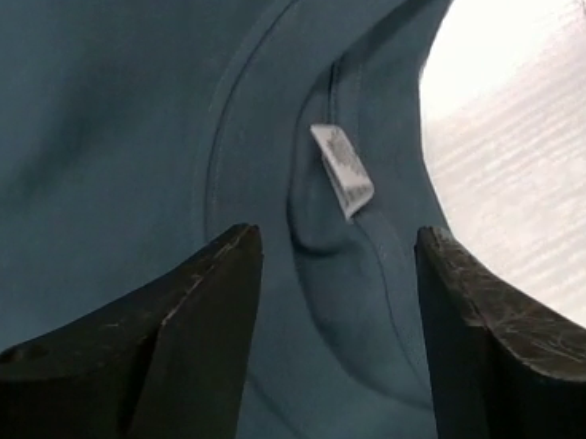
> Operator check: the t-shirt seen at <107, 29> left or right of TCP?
left
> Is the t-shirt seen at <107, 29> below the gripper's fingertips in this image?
no
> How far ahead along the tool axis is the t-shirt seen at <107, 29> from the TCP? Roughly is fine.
2 in
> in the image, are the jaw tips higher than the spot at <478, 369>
yes
